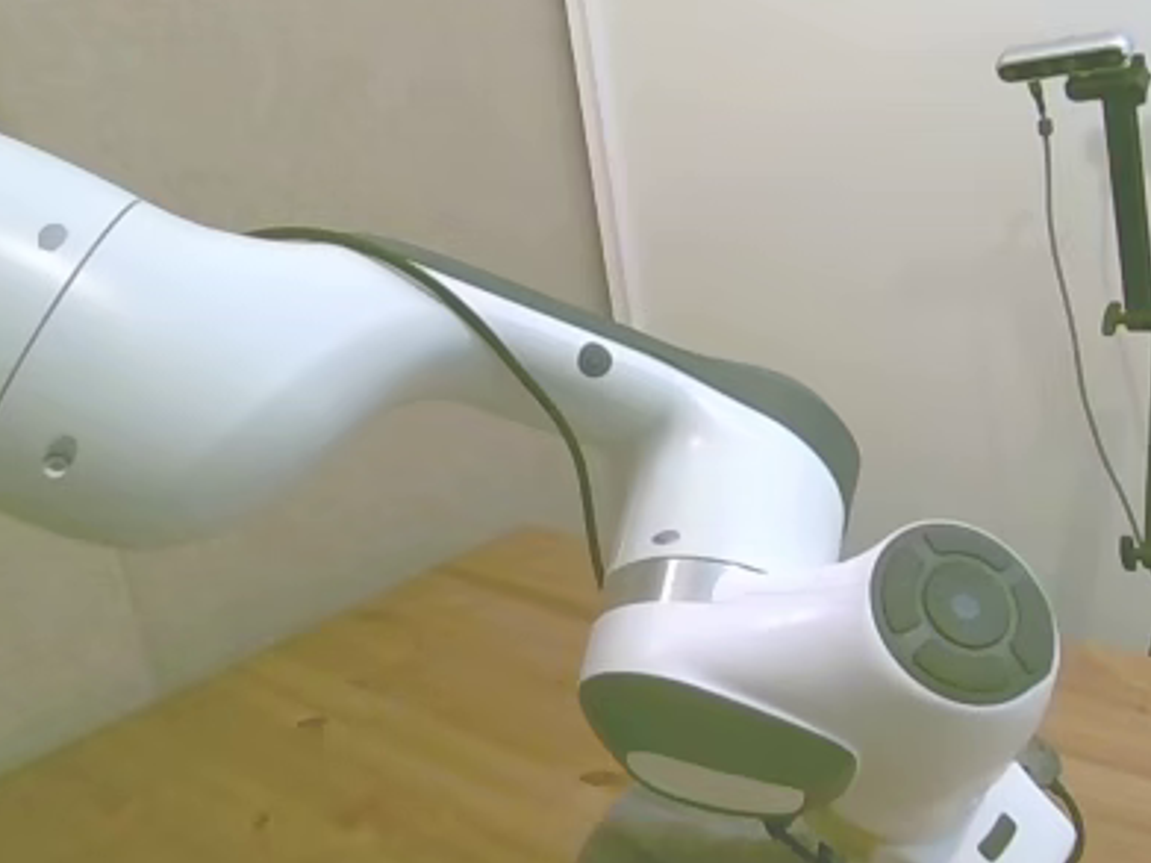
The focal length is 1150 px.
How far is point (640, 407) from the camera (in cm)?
47.6
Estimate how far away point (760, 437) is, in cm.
47.4
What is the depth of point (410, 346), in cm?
40.8
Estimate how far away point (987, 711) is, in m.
0.39
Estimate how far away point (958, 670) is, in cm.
38.6
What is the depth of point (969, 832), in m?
0.49
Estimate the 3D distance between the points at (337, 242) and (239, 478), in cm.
10.5
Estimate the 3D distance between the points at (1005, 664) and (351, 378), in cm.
24.1
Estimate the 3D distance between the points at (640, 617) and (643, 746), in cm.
4.7
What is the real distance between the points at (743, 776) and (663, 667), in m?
0.05
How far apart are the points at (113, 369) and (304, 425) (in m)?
0.06
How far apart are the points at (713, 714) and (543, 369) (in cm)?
14.7
